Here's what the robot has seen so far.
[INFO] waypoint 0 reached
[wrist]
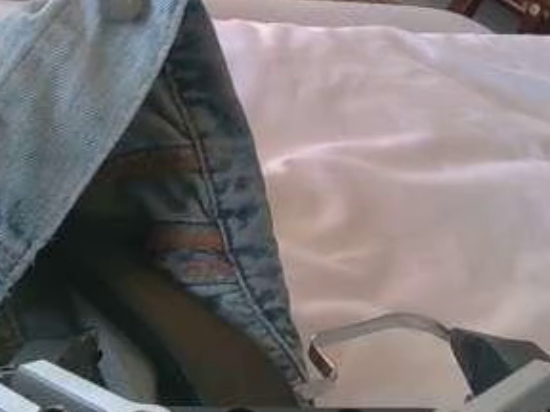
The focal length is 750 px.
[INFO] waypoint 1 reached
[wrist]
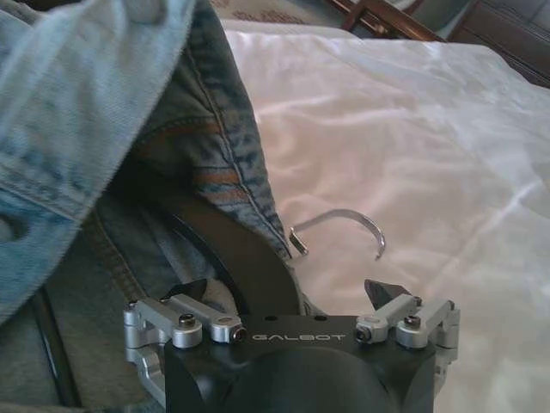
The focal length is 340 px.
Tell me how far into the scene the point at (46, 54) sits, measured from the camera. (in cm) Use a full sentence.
Measured from the camera, the point at (46, 54) is 15.1 cm away.
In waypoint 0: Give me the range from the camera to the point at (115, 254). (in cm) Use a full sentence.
The depth at the point at (115, 254) is 32.4 cm.
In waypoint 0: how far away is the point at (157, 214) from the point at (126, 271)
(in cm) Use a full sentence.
The distance of the point at (126, 271) from the point at (157, 214) is about 2.8 cm.
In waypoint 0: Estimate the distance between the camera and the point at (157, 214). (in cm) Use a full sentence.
The z-distance from the camera to the point at (157, 214) is 32.7 cm.
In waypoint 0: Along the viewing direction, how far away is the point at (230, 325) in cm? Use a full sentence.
In camera coordinates, the point at (230, 325) has a depth of 31.9 cm.
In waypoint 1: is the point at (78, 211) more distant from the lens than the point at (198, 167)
no
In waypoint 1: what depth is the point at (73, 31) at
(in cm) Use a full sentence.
By my estimate, the point at (73, 31) is 15.7 cm from the camera.
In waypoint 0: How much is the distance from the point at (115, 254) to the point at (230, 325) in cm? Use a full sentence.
The direct distance between the point at (115, 254) and the point at (230, 325) works out to 5.9 cm.
